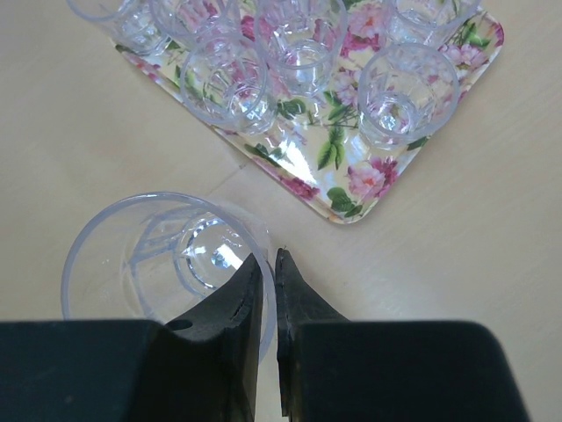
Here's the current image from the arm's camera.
Across, is the small tumbler at (408, 83) bigger than 14cm? (yes/no)
Answer:
No
Distance of the floral tray at (313, 151) from the lens?
Answer:
I'd say 30.0cm.
